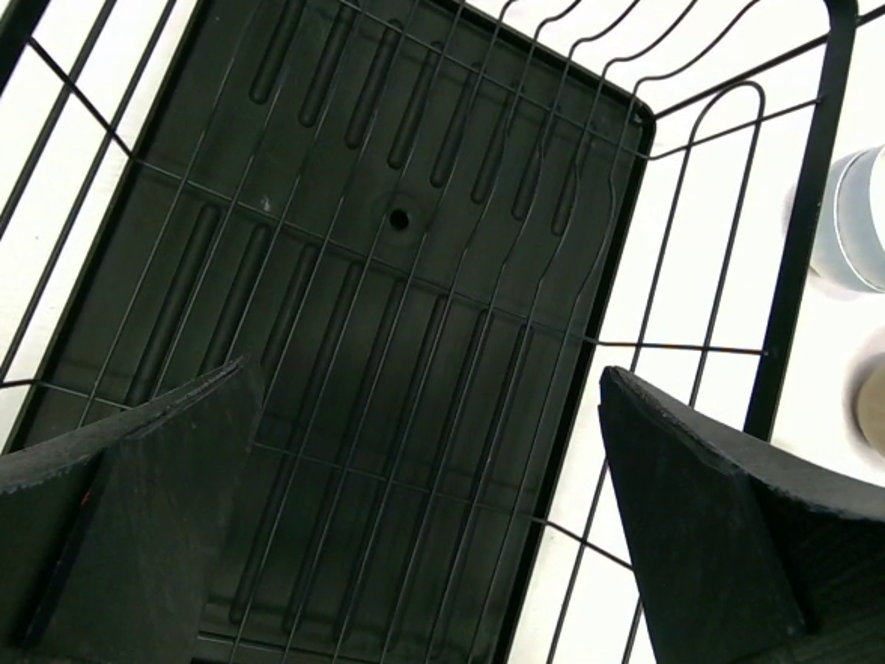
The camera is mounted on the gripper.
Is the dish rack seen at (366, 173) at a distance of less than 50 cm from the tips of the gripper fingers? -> Yes.
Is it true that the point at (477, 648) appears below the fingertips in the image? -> Yes.
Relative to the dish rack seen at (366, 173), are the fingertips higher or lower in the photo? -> Lower.
